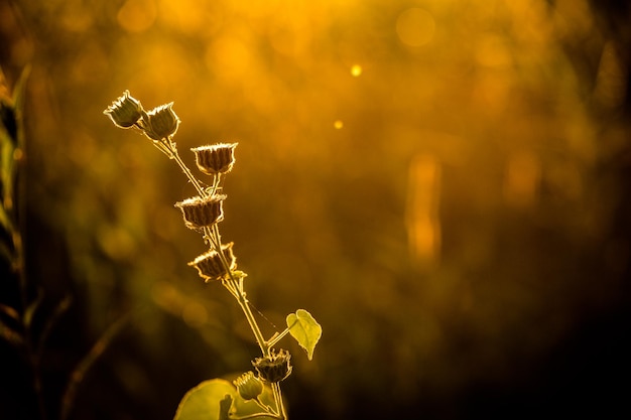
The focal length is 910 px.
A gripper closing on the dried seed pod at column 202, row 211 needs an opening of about 1.8 cm.
